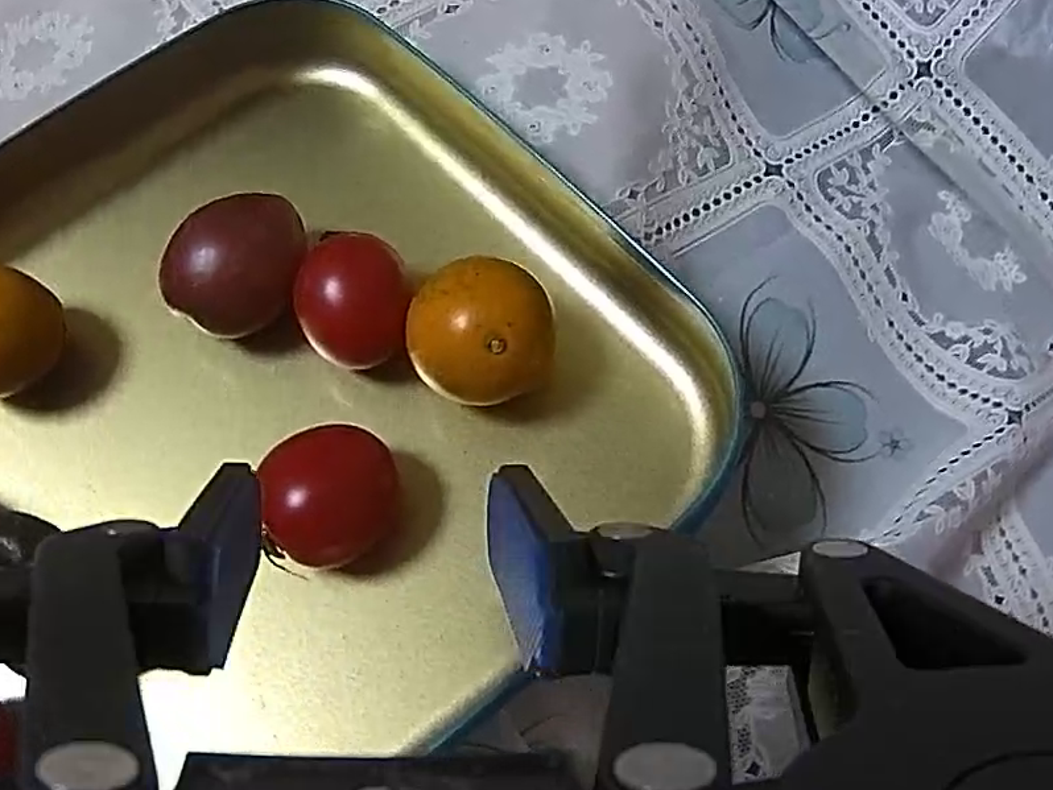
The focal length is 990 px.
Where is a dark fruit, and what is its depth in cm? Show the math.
Location: (228, 265)
Edge pixels: (208, 331), (253, 193)
Size in the image = sqrt((253 - 208)**2 + (331 - 193)**2) = 145 px
Real size ~ 4.0 cm
Distance from the camera = focal length * real size / size in the image = 990 * 4.0 / 145 = 27.3 cm
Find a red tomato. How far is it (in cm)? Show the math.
Location: (331, 491)
Edge pixels: (322, 426), (337, 565)
Size in the image = sqrt((337 - 322)**2 + (565 - 426)**2) = 140 px
Real size ~ 3.4 cm
Distance from the camera = focal length * real size / size in the image = 990 * 3.4 / 140 = 24.0 cm
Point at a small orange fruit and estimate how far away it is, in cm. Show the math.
Location: (478, 318)
Edge pixels: (480, 256), (480, 405)
Size in the image = 405 - 256 = 149 px
Real size ~ 3.7 cm
Distance from the camera = focal length * real size / size in the image = 990 * 3.7 / 149 = 24.6 cm
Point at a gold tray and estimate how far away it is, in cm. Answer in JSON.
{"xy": [302, 98], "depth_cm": 32.0}
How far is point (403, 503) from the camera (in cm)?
25.0
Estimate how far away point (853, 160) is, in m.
0.330
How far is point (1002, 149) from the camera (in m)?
0.311
